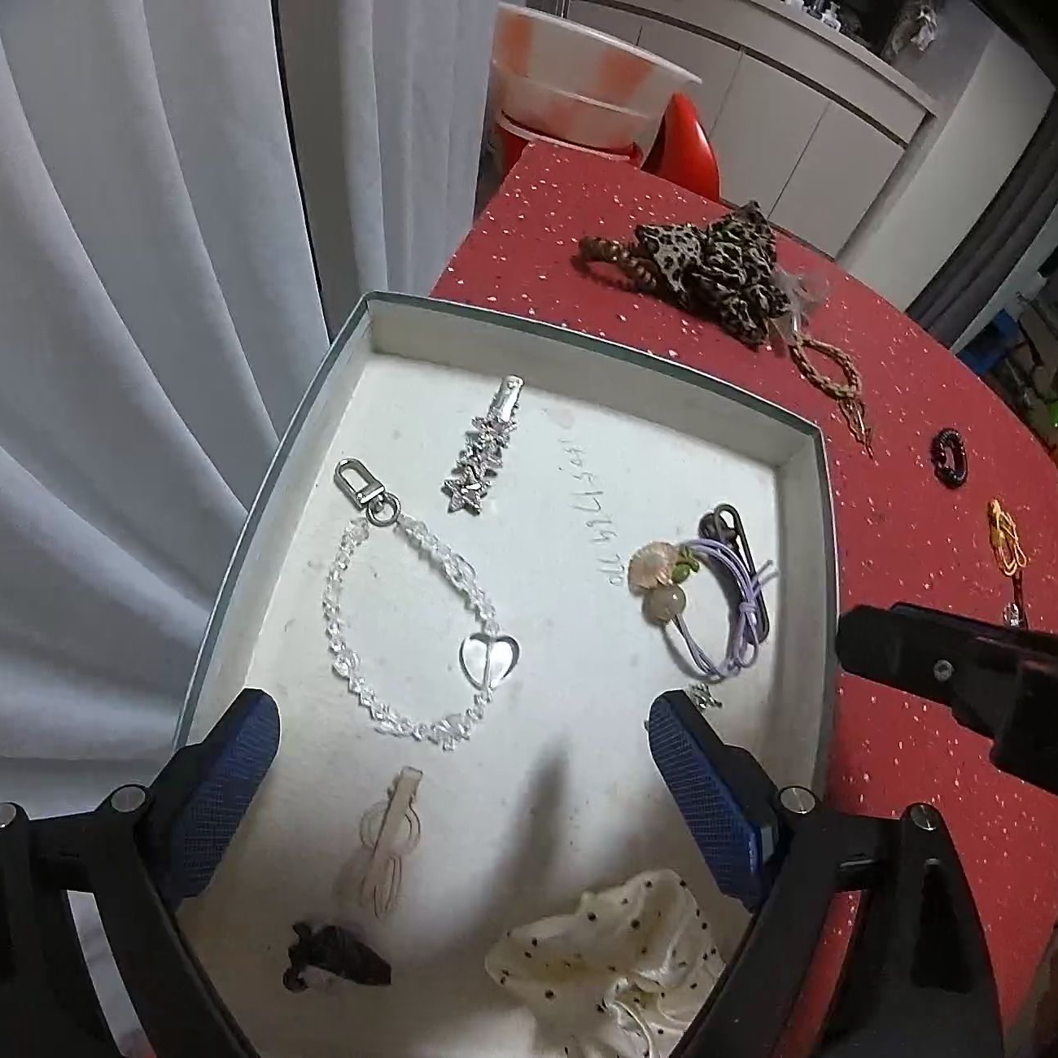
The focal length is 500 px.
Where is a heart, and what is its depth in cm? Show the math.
Position in the image: (500, 652)
Edge pixels: (459, 658), (516, 664)
Size in pixels = sqrt((516 - 459)**2 + (664 - 658)**2) = 57 px
Physical size ~ 2.0 cm
Depth = focal length * physical size / size in pixels = 500 * 2.0 / 57 = 17.5 cm
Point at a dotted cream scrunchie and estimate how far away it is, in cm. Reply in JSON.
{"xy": [622, 975], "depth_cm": 9.8}
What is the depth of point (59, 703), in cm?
26.1
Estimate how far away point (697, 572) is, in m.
0.168
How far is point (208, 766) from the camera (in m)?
0.079
